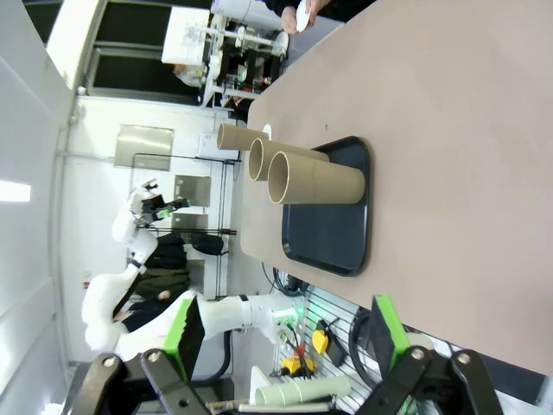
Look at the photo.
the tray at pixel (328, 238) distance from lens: 648 mm
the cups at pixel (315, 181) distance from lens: 492 mm
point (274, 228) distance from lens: 917 mm
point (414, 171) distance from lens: 438 mm
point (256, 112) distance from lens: 1119 mm
